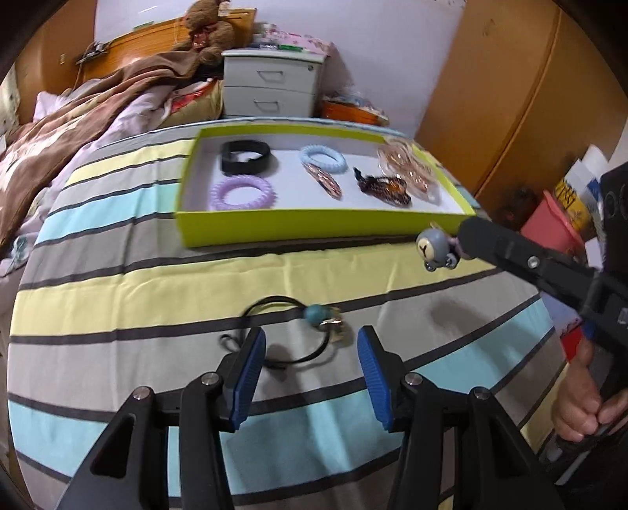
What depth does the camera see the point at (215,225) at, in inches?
5.8 inches

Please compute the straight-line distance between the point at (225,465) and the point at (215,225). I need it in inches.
5.6 inches

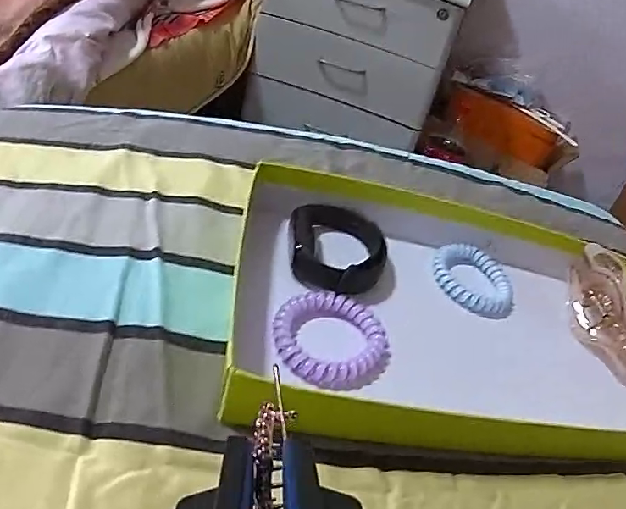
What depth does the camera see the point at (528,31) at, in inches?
48.6 inches

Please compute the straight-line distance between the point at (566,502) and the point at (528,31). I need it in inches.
52.7 inches

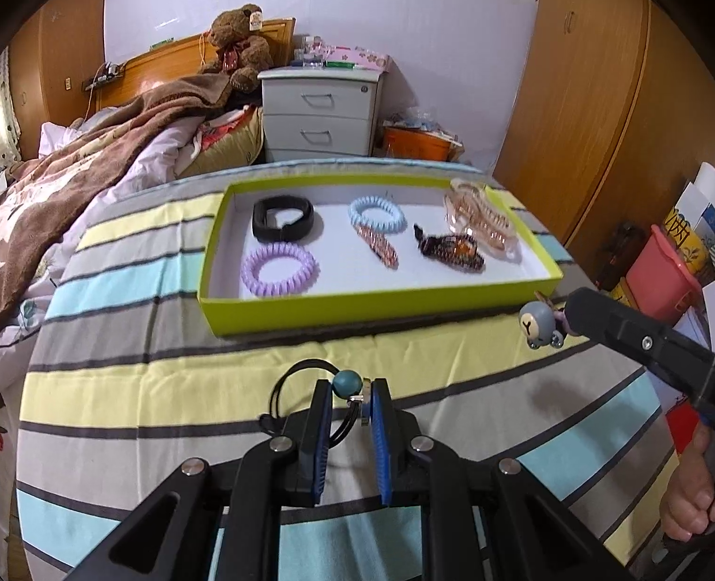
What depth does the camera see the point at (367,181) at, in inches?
10.8 inches

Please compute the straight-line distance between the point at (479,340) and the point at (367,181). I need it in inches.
7.2 inches

